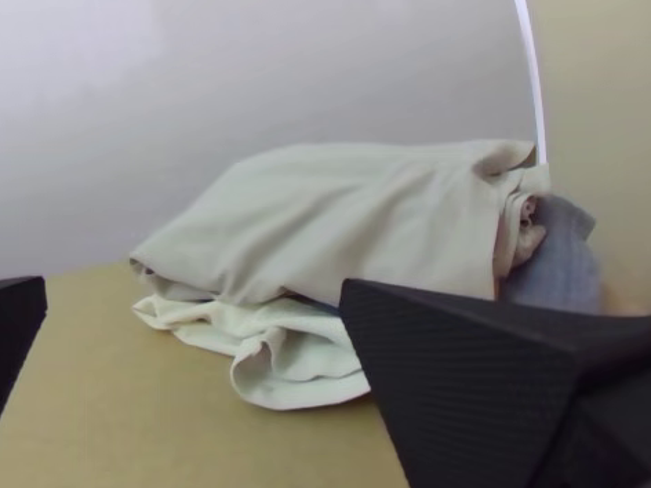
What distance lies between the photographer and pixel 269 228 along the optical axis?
1.128 feet

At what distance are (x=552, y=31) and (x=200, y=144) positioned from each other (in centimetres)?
63.0

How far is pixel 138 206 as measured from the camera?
63.9 centimetres

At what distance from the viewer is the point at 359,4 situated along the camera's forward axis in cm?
61.6

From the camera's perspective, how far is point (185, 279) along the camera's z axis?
13.48 inches

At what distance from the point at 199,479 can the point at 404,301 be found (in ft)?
0.675

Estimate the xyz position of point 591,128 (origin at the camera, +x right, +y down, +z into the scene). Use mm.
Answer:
(526, -188, 793)

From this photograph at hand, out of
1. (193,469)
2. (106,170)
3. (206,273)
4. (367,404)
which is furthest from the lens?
(106,170)

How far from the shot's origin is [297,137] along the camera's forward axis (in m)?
0.662

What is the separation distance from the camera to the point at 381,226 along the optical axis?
30.0cm

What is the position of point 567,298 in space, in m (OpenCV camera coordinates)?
(0.142, 0.036, 0.249)

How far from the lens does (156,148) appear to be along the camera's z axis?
617mm

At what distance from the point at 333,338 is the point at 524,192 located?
0.470 ft

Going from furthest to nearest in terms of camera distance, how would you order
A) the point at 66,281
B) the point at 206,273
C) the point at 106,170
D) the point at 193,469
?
the point at 106,170 > the point at 66,281 > the point at 206,273 > the point at 193,469

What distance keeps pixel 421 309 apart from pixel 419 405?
0.018 meters

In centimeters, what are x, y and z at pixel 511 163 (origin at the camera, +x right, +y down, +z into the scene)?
(13.2, -5.0, 31.0)

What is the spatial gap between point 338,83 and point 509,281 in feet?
1.528

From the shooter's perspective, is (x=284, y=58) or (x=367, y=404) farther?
(x=284, y=58)

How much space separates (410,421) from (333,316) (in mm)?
202

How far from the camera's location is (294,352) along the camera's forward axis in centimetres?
29.5

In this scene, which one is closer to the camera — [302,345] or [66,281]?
[302,345]

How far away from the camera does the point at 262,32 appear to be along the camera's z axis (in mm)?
597

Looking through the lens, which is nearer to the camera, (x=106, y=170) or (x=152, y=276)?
(x=152, y=276)
